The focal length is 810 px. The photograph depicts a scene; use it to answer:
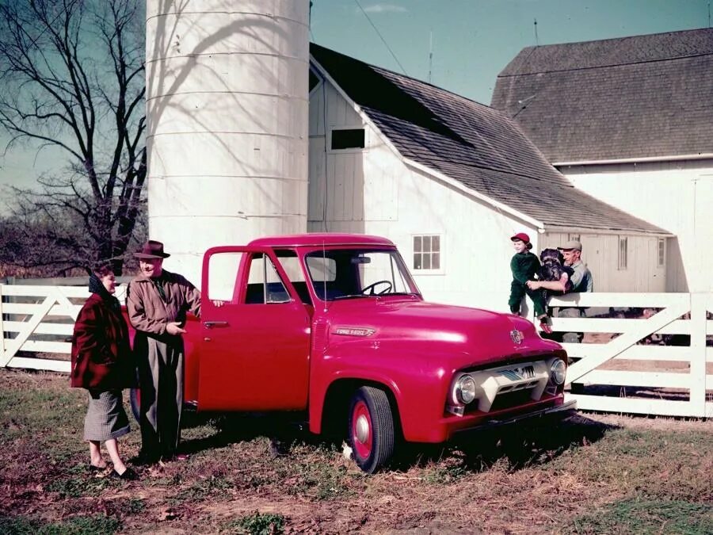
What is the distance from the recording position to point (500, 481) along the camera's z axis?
6.36 meters

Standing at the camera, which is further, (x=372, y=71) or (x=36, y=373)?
(x=372, y=71)

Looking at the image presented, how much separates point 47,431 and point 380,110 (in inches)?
486

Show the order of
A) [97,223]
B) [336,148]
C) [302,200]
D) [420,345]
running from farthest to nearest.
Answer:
[97,223] > [336,148] > [302,200] > [420,345]

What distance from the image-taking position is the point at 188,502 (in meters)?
6.07

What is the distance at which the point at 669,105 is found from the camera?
88.0ft

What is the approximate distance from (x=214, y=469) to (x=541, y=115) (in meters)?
24.0

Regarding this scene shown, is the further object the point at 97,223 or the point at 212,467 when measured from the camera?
the point at 97,223

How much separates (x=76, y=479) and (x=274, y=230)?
851 centimetres

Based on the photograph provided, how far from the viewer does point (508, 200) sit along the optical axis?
17.8 meters

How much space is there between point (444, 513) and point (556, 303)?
4.29 meters

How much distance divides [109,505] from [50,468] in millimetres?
1271

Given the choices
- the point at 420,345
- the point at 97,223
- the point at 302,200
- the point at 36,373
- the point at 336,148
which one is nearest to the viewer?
the point at 420,345

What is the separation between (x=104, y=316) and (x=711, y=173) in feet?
74.5

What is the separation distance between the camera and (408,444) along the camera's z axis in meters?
7.23

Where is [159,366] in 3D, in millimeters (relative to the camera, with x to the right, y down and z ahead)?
(-1742, 876, 7191)

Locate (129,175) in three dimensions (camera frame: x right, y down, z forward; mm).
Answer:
(-7406, -2999, 26516)

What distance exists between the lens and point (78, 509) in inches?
233

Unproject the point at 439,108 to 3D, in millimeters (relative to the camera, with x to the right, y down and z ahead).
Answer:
(2326, -4451, 22828)

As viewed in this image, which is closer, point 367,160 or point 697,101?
point 367,160

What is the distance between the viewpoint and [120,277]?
73.5 ft

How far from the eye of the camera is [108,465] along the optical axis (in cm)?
699

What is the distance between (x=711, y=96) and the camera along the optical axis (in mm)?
26312
